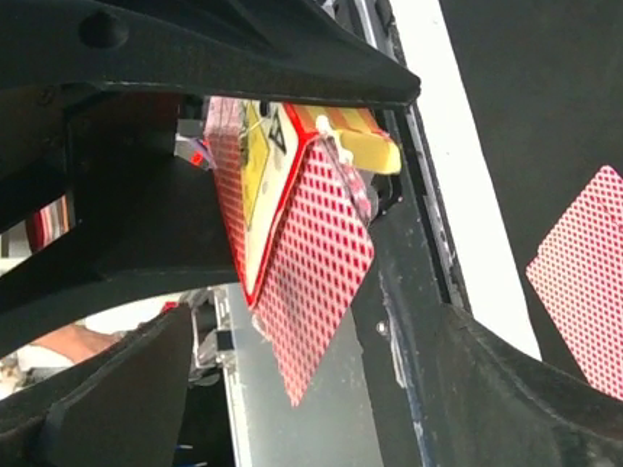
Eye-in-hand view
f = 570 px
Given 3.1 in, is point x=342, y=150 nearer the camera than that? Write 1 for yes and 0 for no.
0

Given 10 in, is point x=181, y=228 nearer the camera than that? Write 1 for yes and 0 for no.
1

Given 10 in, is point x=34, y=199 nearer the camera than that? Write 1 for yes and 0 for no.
1

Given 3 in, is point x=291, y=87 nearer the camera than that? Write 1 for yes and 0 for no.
0

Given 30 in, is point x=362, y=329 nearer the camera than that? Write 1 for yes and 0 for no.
1

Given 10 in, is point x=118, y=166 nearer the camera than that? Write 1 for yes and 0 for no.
1

